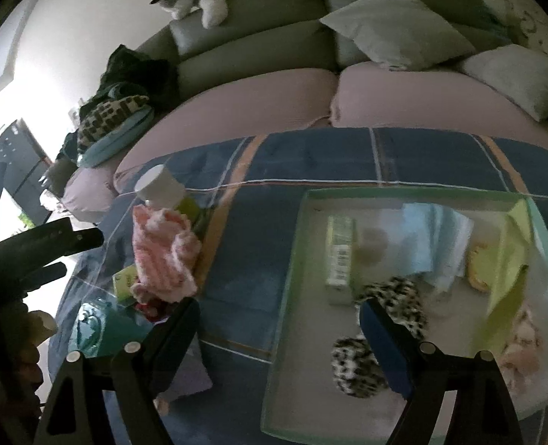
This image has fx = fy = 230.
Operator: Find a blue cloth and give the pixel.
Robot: (435, 241)
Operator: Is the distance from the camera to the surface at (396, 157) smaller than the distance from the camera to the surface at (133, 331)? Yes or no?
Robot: no
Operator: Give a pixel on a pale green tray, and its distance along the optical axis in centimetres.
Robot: (311, 341), 17.5 cm
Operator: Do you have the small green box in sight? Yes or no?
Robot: yes
